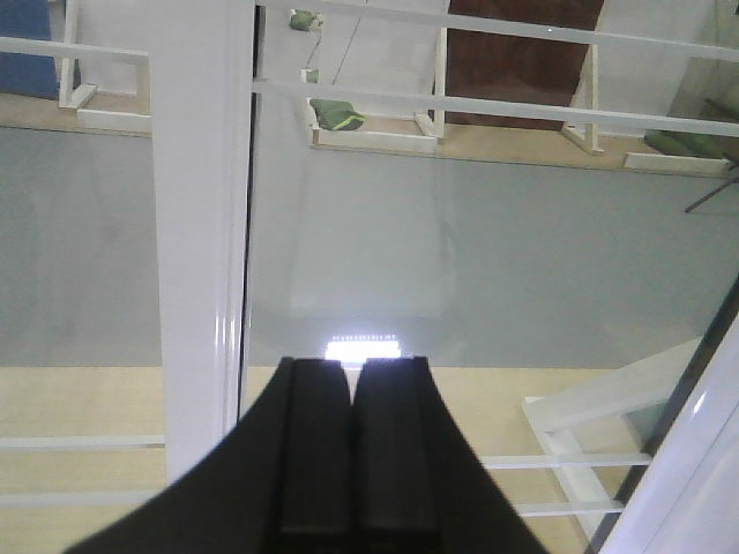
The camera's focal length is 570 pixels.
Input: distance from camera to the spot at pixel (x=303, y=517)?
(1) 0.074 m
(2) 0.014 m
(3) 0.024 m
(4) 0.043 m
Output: 1
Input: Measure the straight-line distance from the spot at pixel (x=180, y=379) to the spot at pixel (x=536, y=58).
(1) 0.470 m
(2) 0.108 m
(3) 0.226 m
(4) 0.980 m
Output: 1
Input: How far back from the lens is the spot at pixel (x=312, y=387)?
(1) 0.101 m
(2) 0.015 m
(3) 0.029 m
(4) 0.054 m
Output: 1
